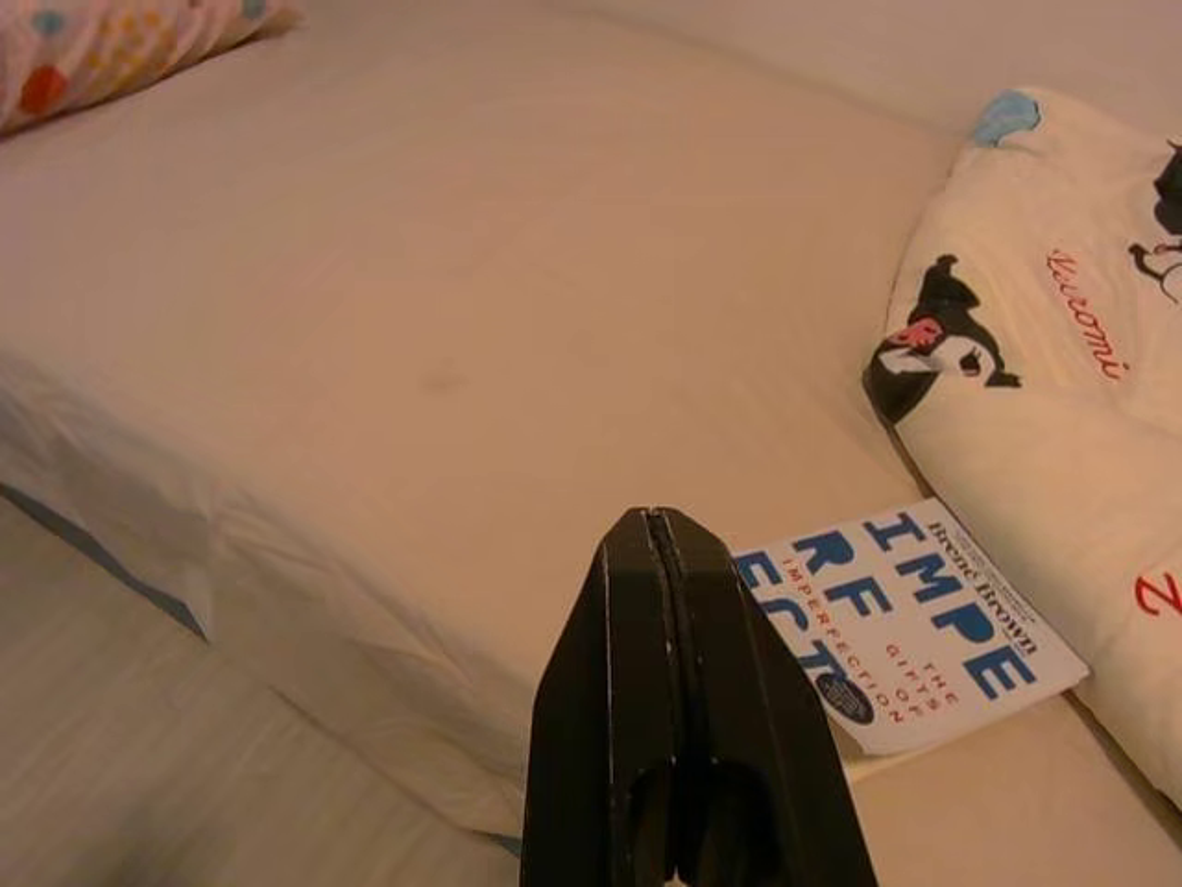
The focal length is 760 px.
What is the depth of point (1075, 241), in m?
0.645
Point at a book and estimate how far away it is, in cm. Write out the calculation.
Location: (913, 629)
Edge pixels: (851, 521), (980, 726)
Size in the image = √((980 − 851)² + (726 − 521)²) = 242 px
True size ≈ 12.9 cm
Depth = focal length × true size / size in the image = 760 × 12.9 / 242 = 40.5 cm
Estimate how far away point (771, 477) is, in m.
0.484
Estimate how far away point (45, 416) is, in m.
0.503
